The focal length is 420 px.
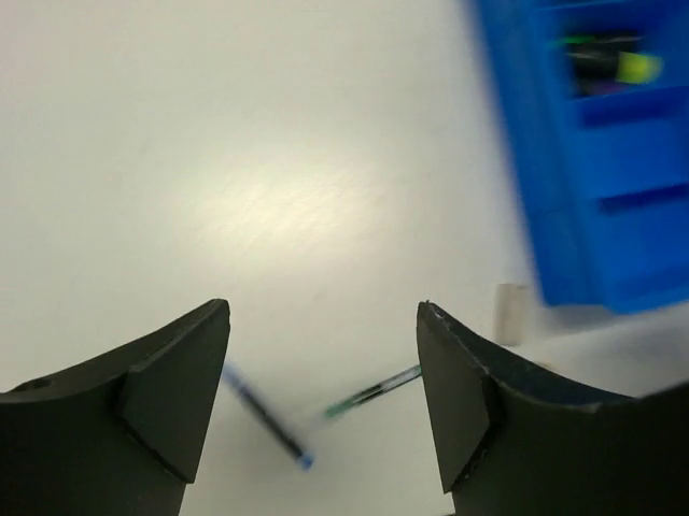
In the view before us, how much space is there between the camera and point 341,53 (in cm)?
38.0

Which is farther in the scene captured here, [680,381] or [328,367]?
[680,381]

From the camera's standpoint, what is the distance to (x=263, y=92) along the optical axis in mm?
366

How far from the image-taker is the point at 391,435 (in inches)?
14.17

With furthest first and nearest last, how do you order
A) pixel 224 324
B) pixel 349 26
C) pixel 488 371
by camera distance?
pixel 349 26
pixel 224 324
pixel 488 371

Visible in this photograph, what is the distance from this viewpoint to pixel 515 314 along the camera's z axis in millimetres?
373

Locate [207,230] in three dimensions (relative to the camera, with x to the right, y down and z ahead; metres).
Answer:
(-0.107, -0.026, 0.351)

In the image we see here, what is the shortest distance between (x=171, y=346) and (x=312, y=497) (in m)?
0.302

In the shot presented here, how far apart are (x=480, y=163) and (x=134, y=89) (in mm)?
310

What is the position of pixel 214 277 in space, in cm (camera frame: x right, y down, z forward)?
(-10.0, 1.3, 34.9)

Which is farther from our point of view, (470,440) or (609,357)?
(609,357)

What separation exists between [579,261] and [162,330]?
0.321 metres

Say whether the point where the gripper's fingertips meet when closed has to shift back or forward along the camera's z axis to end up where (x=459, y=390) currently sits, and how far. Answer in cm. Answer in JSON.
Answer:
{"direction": "back", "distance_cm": 5.1}

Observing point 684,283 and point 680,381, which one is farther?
point 680,381

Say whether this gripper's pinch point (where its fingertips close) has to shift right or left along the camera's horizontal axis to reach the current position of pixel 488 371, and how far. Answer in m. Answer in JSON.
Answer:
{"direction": "right", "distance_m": 0.036}

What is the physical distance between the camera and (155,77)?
1.162 ft

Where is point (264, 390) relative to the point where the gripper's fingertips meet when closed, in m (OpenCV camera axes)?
(-0.054, 0.089, 0.199)

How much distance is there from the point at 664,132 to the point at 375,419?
39.9 cm

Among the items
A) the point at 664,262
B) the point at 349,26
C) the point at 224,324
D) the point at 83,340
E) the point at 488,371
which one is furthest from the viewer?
the point at 664,262

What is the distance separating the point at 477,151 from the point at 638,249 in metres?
0.187

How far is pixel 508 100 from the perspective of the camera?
0.378 meters

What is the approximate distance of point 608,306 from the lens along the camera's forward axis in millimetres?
305

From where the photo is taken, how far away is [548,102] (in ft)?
1.053

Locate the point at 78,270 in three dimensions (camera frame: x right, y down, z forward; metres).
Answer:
(-0.206, 0.007, 0.334)

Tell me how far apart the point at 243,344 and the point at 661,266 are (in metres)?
0.402

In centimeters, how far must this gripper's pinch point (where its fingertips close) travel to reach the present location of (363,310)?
21.8

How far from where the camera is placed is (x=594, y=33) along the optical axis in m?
0.403
